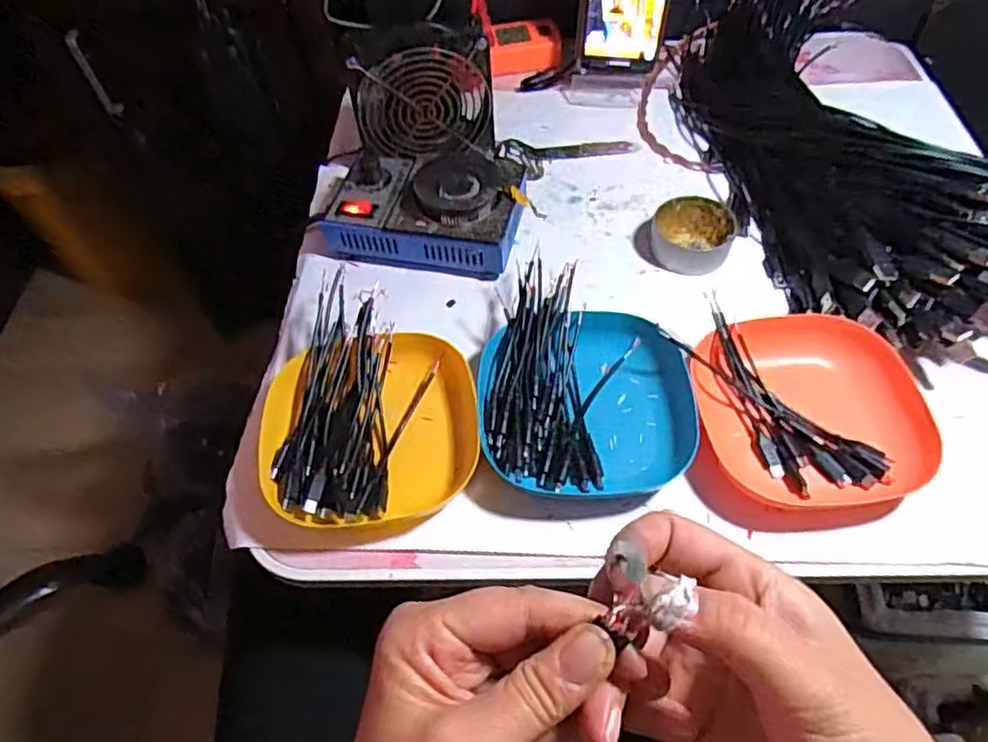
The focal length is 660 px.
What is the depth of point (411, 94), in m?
0.565
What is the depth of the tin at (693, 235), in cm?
53.7
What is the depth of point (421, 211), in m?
0.522
